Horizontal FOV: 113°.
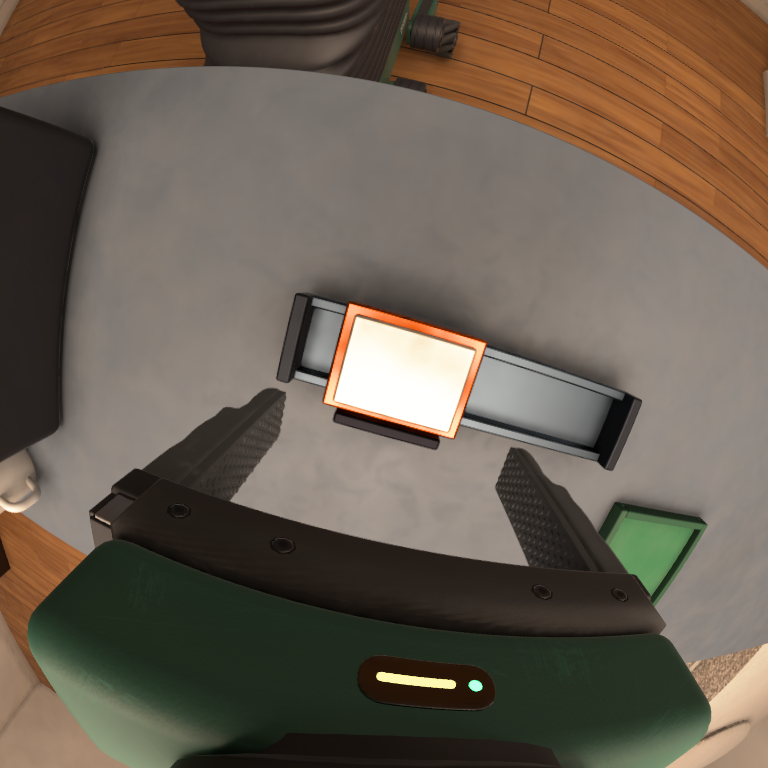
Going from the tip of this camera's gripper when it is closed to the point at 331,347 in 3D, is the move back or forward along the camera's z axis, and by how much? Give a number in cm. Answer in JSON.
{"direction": "forward", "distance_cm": 9.0}

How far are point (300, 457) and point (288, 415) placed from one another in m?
0.037

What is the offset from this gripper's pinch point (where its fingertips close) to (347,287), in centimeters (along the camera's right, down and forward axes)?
(-3.2, -9.8, 9.1)

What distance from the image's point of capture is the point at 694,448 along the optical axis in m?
0.295

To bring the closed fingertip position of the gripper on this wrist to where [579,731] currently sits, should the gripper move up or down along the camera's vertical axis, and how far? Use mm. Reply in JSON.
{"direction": "down", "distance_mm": 19}

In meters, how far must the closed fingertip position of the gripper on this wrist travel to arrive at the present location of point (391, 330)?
0.073

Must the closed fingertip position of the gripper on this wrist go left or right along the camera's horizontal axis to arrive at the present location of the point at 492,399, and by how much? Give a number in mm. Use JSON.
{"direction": "right", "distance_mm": 74}

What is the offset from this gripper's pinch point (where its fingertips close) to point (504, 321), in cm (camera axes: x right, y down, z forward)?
(8.4, -7.4, 9.3)

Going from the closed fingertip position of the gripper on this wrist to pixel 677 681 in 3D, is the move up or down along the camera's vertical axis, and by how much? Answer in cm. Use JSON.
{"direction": "down", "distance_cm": 2.3}

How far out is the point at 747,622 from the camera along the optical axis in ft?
1.219

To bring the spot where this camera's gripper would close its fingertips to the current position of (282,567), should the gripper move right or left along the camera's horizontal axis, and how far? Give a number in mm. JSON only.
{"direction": "left", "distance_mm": 22}

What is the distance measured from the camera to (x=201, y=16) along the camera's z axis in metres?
0.298

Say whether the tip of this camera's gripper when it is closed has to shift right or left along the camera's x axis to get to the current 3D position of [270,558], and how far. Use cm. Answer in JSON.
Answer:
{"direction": "left", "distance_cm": 2.4}

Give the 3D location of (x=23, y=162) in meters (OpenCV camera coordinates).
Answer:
(-0.273, -0.168, 0.169)

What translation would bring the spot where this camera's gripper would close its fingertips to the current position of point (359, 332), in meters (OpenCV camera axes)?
(-0.020, -0.058, 0.043)

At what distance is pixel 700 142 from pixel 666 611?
1.350m

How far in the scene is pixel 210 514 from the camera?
0.214ft

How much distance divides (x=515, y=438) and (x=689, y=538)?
0.908ft

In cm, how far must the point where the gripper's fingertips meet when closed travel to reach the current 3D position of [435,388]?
6.2

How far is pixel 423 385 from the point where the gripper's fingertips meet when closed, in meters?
0.059
